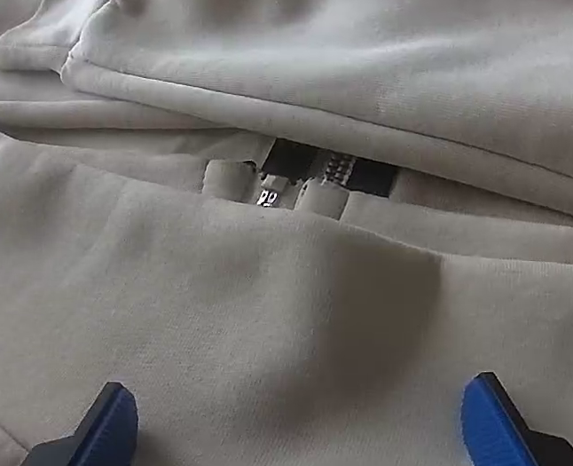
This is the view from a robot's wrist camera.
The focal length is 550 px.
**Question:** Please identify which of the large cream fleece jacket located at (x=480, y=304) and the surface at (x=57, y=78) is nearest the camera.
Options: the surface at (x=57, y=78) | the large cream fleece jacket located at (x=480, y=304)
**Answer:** the large cream fleece jacket located at (x=480, y=304)

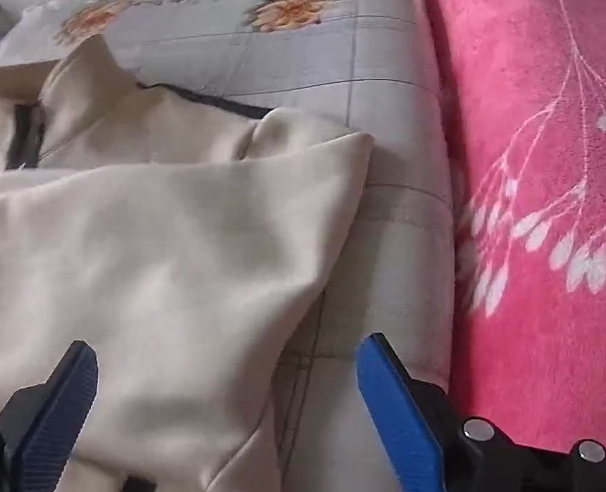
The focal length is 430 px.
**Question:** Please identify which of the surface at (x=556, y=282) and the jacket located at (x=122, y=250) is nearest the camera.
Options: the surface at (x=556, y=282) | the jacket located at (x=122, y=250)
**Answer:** the surface at (x=556, y=282)

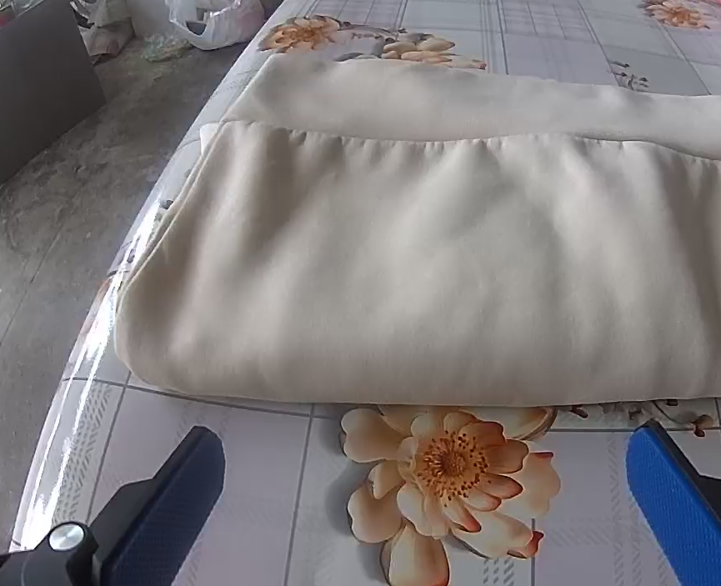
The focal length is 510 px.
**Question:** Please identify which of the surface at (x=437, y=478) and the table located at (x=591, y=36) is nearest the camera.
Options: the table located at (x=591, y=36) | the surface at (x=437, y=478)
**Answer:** the surface at (x=437, y=478)

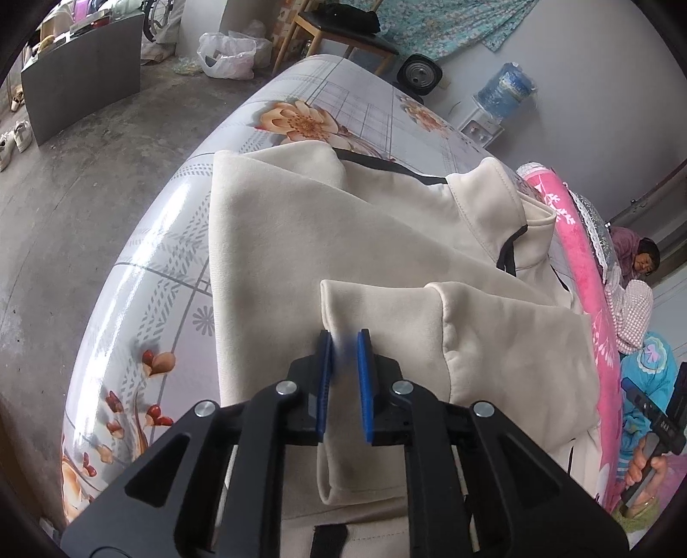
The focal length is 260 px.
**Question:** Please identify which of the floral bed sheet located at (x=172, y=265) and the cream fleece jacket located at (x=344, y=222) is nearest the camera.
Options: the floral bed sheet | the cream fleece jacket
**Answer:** the floral bed sheet

